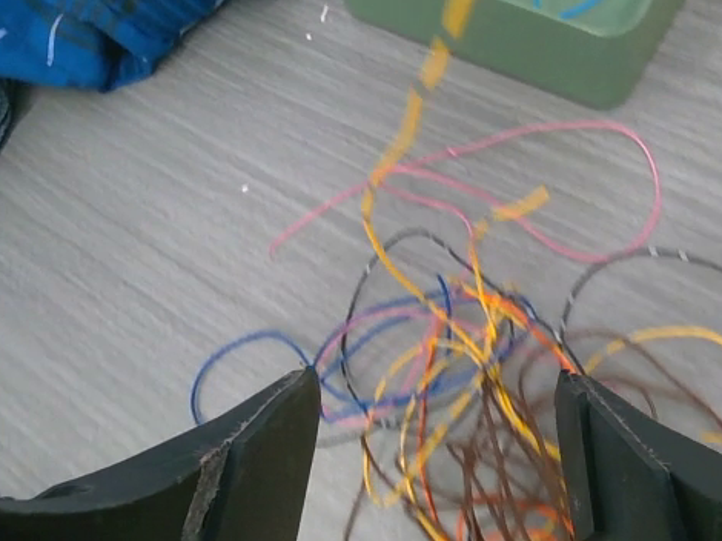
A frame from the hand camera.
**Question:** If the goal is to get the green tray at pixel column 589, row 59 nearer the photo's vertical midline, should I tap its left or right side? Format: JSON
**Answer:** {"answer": "right"}

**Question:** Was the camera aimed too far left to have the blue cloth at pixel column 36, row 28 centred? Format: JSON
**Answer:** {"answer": "no"}

